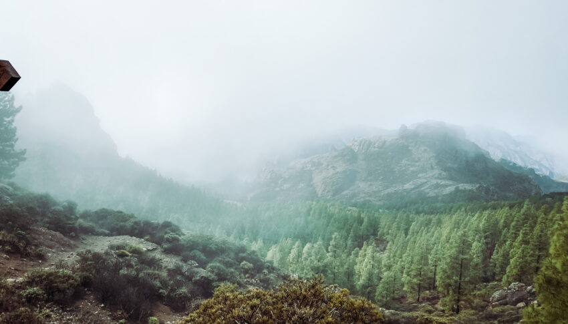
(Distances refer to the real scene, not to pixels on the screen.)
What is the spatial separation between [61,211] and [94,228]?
366 centimetres

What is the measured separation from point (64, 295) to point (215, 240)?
23897 millimetres

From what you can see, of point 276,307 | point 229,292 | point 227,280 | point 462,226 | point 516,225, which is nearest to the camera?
point 276,307

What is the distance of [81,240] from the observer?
25.4 meters

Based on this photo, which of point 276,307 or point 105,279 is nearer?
point 276,307

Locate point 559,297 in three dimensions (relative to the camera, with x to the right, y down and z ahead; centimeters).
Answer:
(1157, 569, 1120)

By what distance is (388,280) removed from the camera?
40.1m

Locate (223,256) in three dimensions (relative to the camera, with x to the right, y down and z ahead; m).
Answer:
(-7.43, 11.65, 32.78)

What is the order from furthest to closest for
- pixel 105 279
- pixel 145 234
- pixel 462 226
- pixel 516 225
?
pixel 462 226 > pixel 516 225 > pixel 145 234 > pixel 105 279

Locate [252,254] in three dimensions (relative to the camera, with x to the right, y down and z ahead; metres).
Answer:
(-4.63, 13.46, 38.97)

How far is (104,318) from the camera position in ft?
43.7

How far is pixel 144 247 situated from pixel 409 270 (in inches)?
1502

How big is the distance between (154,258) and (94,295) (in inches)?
340

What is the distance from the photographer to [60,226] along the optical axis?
2534cm

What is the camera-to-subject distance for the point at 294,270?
54.8m

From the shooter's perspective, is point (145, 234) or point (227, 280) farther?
point (145, 234)

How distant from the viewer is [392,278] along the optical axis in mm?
40938

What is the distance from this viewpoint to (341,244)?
70.6 m

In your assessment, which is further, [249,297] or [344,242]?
[344,242]

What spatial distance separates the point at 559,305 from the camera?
11070 millimetres

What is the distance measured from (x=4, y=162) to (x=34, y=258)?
48.2 m

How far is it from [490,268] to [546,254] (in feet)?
39.7

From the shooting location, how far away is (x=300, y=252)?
207 feet
